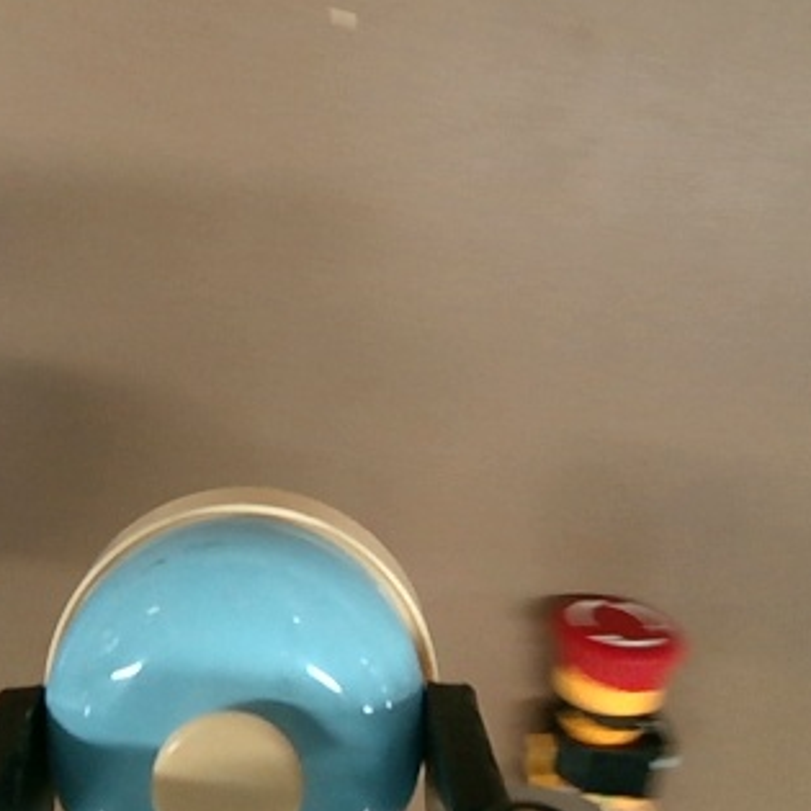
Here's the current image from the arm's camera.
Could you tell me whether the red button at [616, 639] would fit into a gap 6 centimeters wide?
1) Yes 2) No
1)
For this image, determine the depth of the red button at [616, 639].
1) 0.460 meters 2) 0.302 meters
2)
